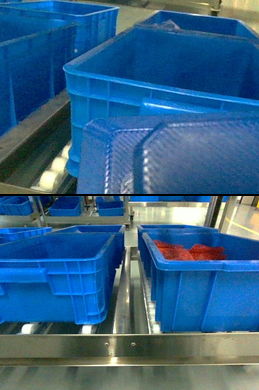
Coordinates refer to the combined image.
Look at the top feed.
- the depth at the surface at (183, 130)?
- The depth is 78 millimetres.
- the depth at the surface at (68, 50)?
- The depth is 696 millimetres.
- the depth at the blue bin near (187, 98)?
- The depth is 319 millimetres.
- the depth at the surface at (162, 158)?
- The depth is 73 millimetres.
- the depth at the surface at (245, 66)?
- The depth is 684 millimetres.
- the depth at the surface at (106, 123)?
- The depth is 91 millimetres.
